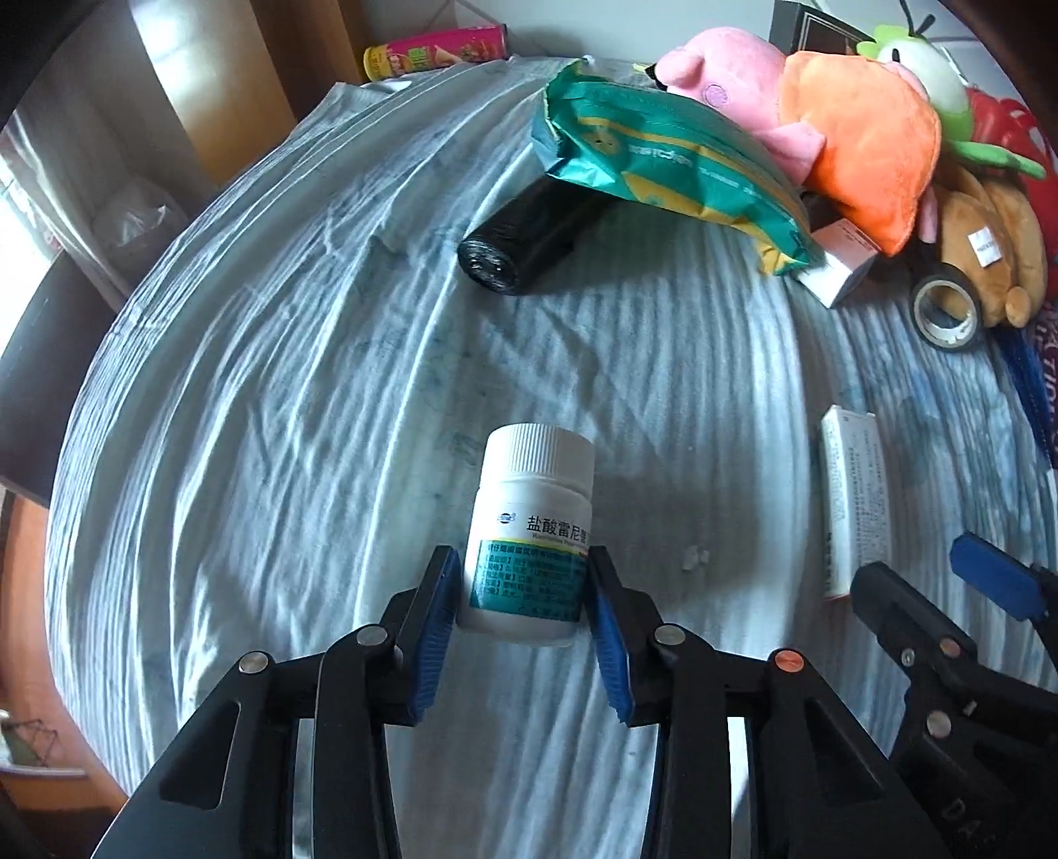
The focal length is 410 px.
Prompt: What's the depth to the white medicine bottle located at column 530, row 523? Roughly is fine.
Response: 10 centimeters.

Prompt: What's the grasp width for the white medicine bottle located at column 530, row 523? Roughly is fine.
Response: 3 centimeters.

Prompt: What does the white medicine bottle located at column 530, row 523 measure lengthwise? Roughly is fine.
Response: 6 centimeters.

